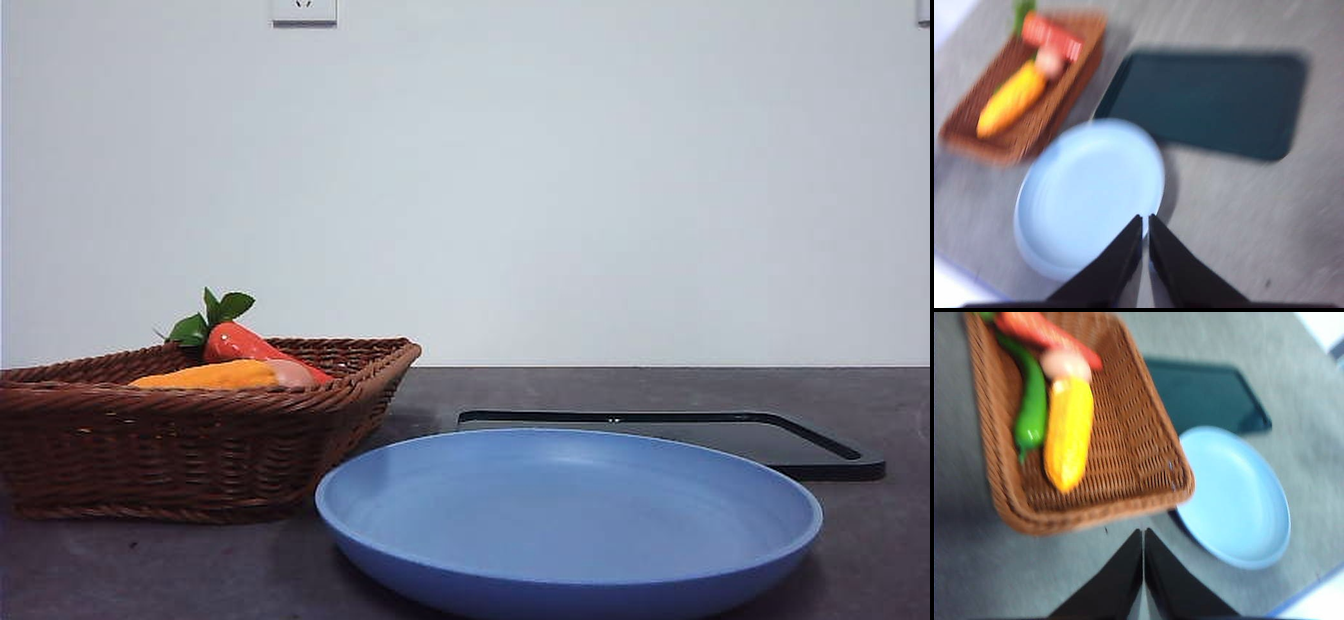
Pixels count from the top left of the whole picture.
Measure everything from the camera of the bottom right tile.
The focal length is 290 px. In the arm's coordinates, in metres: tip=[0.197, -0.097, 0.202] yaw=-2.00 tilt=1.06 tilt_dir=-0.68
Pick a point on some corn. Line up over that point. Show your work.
Corn: at (1067, 434)
Going straight down, the gripper lands at: (1063, 617)
Offset right in the image ≈ -0.032 m
Offset up in the image ≈ 0.145 m
Image right, in the arm's axes = (cos(yaw), sin(yaw)) = (cos(-2.00), sin(-2.00)) = (-0.416, -0.909)
Image up, in the arm's axes = (-sin(yaw), cos(yaw)) = (0.909, -0.416)
Move = offset right · image right + offset up · image up = -0.032 · (-0.416, -0.909) + 0.145 · (0.909, -0.416) = (0.145, -0.031) m
Target = tip + move = (0.197, -0.097) + (0.145, -0.031) = (0.342, -0.128) m
Distance to move = √(0.145² + (-0.031)²) = 0.148 m
Lined up to begin with (within 0.02 m)? 0.148 ≥ 0.02, so no
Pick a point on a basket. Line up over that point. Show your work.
Basket: at (1145, 440)
Going straight down, the gripper lands at: (1063, 617)
Offset right in the image ≈ 0.062 m
Offset up in the image ≈ 0.190 m
Image right, in the arm's axes = (cos(yaw), sin(yaw)) = (cos(-2.00), sin(-2.00)) = (-0.416, -0.909)
Image up, in the arm's axes = (-sin(yaw), cos(yaw)) = (0.909, -0.416)
Move = offset right · image right + offset up · image up = 0.062 · (-0.416, -0.909) + 0.190 · (0.909, -0.416) = (0.147, -0.135) m
Target = tip + move = (0.197, -0.097) + (0.147, -0.135) = (0.344, -0.232) m
Distance to move = √(0.147² + (-0.135)²) = 0.200 m
Lined up to begin with (within 0.02 m)? 0.200 ≥ 0.02, so no
